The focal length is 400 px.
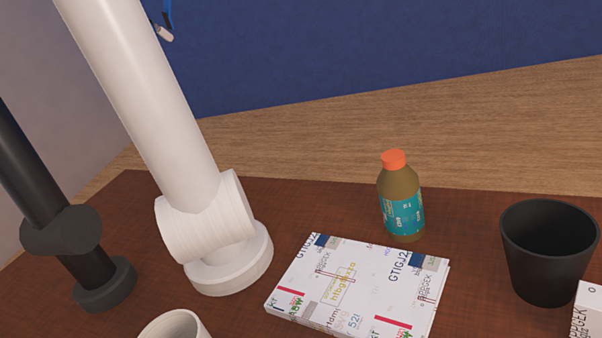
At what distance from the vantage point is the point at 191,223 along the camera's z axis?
0.519m

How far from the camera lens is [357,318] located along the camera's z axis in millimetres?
464

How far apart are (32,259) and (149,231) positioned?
0.838 ft

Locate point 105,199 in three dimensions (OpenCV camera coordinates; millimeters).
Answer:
(-451, 71, 913)

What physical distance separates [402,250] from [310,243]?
0.136m

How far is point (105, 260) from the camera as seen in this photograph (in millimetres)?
610

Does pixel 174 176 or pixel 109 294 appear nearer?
pixel 174 176

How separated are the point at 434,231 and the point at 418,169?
1731 mm

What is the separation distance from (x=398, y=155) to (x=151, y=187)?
61.2cm

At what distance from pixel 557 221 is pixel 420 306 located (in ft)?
0.576

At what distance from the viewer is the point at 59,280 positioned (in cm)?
70.7

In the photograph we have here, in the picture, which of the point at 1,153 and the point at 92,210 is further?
the point at 92,210

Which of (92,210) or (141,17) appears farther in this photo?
(92,210)

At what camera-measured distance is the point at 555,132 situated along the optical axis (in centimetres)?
215.9

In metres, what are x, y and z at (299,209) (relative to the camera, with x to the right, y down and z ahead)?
(-0.002, 0.070, 0.685)

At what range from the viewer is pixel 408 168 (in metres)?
0.514

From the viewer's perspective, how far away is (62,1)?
39.0 cm

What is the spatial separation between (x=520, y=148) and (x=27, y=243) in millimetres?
2231

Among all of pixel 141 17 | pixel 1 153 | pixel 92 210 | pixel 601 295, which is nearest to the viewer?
pixel 601 295

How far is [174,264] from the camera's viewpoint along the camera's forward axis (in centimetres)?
65.7

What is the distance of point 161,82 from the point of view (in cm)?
44.9

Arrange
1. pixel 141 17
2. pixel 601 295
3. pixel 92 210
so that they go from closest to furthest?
pixel 601 295, pixel 141 17, pixel 92 210

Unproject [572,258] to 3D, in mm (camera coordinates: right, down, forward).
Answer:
(250, 83, 365)
